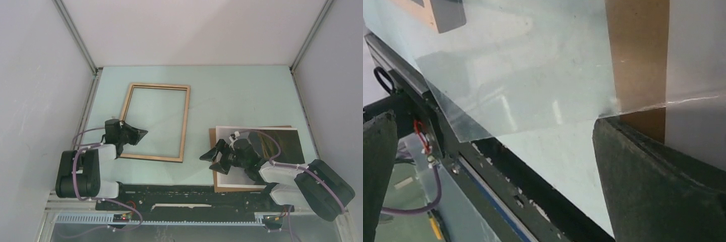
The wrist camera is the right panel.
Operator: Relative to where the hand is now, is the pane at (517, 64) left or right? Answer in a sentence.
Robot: To grasp the pane at (517, 64), the jaws have to slide right.
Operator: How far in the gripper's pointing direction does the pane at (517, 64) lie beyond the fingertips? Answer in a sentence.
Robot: For the fingertips to be even with the pane at (517, 64), the arm must advance 50 mm.
